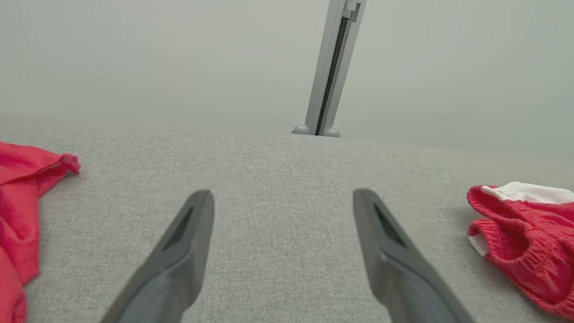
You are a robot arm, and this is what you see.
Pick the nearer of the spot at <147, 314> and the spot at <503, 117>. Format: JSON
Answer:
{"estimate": "spot at <147, 314>"}
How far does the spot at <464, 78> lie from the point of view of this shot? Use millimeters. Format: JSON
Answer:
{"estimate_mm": 781}
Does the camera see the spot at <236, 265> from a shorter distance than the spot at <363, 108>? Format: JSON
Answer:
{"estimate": true}
